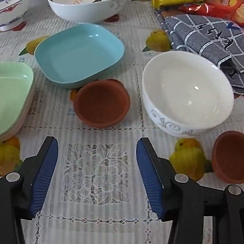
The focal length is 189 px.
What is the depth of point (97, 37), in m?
0.355
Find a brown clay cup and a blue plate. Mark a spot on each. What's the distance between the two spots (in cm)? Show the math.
Brown clay cup: at (101, 102), depth ≈ 25.7 cm
Blue plate: at (78, 54), depth ≈ 33.9 cm
Difference across the image ≈ 9.4 cm
Depth difference = 33.9 - 25.7 = 8.2 cm
Distance = √(difference across the image² + depth difference²) = √(9.4² + 8.2²) = 12.5 cm
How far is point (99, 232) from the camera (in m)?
0.165
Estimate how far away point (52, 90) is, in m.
0.299
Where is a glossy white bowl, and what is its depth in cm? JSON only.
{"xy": [186, 91], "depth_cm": 24.7}
